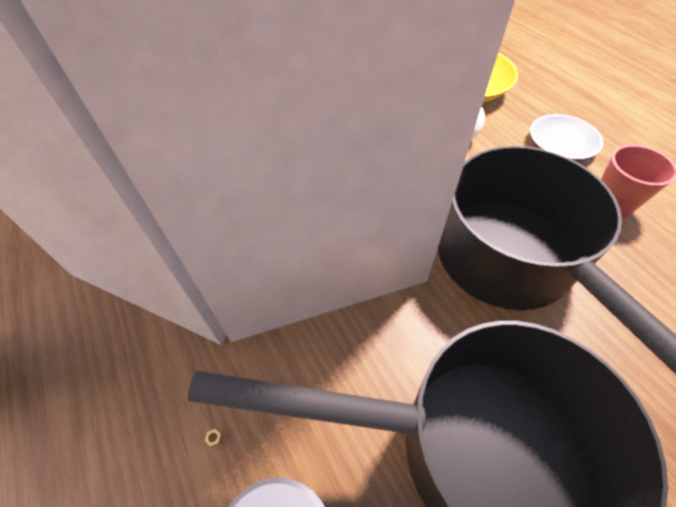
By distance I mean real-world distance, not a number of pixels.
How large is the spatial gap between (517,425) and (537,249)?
0.713ft

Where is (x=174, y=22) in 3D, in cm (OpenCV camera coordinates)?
(-7.3, -10.3, 17.6)

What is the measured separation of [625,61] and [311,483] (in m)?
0.89

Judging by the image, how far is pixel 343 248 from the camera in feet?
1.17

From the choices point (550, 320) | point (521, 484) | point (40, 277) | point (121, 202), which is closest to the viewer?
point (121, 202)

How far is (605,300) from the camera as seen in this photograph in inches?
13.53

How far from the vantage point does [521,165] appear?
1.571ft

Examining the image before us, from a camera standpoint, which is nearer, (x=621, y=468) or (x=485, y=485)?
(x=621, y=468)

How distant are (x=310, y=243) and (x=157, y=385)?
22.6 cm

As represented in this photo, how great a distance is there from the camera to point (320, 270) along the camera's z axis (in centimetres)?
37.4

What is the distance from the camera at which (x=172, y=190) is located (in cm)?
24.7

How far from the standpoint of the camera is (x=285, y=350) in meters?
0.42

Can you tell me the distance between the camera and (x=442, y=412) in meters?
0.38

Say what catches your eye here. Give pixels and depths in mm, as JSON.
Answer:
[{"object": "bowl", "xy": [566, 136], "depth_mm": 608}, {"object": "pot", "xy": [540, 227], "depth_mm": 506}, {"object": "cup", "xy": [638, 168], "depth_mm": 502}]

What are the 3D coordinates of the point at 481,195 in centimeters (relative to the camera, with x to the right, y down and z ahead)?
(19.0, -7.6, 52.0)

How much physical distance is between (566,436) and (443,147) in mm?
290

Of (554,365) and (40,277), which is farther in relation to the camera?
(40,277)

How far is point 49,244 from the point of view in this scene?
410 mm
